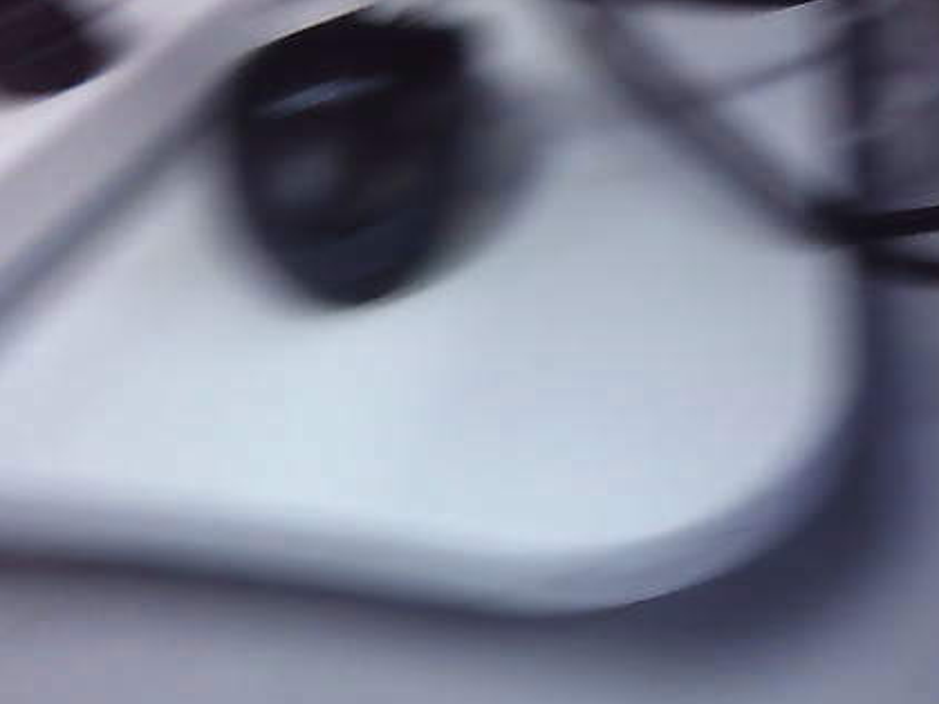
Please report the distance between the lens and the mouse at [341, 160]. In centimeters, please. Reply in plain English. The camera sees the mouse at [341, 160] at a depth of 22 cm.
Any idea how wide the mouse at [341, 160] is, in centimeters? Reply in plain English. The mouse at [341, 160] is approximately 6 cm in width.
